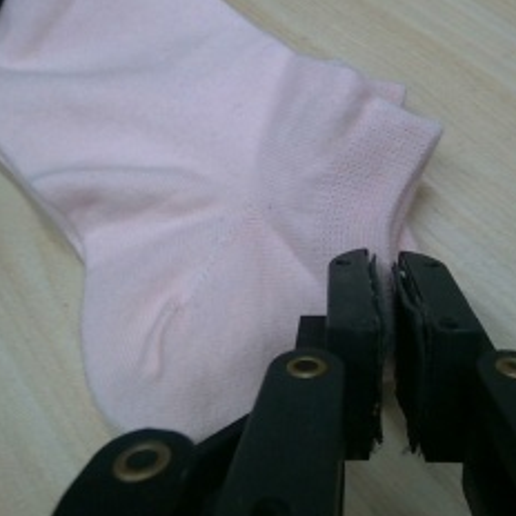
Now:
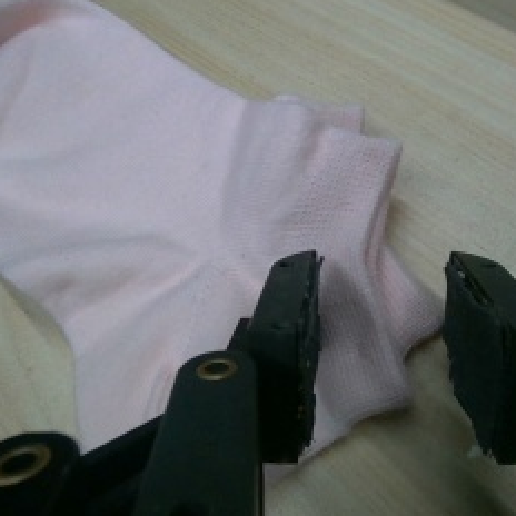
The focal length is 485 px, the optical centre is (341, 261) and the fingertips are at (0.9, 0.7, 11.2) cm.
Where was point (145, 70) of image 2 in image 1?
[193, 8]
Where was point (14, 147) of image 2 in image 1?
[48, 64]
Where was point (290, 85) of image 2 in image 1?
[342, 49]
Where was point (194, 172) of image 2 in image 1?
[230, 111]
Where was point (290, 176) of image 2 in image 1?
[329, 138]
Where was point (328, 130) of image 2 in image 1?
[374, 99]
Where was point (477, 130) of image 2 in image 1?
out of view
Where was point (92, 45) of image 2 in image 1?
out of view
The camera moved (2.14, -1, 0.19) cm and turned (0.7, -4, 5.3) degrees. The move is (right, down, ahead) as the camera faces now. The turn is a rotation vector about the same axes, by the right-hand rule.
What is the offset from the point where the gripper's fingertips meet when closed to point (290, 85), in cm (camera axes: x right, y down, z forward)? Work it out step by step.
Match in image 1: (342, 49)
Lens distortion: small
Corrected for the turn = (342, 49) rotated by (-0.7, 4, -5.3) degrees = (357, 55)
Parallax in x = 357 - 290 = 67 px
Pixels from centre = 357 - 341 = 16 px
Depth = (focal length * move right - pixels from centre * move ahead) / parallax = (485 * 2.14 - 16 * 0.19) / 67 = (1037.9 - 3.04) / 67 = 1034.86 / 67 = 15.4 cm
Right of the camera = (x - centre x) * depth / focal length = (290 - 341) * 15.4 / 485 = -1.6 cm
Down from the camera = (y - centre y) * depth / focal length = (85 - 261) * 15.4 / 485 = -5.6 cm
Offset = (right, down, depth) - fingertips = (-1.6, -5.6, 15.4) - (0.9, 0.7, 11.2) = (-2.5, -6.3, 4.2) cm
Would closing now pinch that exact spot? no
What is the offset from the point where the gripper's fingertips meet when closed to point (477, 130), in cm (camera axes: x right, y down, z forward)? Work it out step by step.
Match in image 1: out of view, so can't triangulate
Depth ~ 13.3 cm
Right of the camera = (x - centre x) * depth / focal length = (477 - 341) * 13.3 / 485 = 3.7 cm
Down from the camera = (y - centre y) * depth / focal length = (130 - 261) * 13.3 / 485 = -3.6 cm
Offset = (right, down, depth) - fingertips = (3.7, -3.6, 13.3) - (0.9, 0.7, 11.2) = (2.8, -4.3, 2.1) cm
Would closing now pinch that exact spot? no
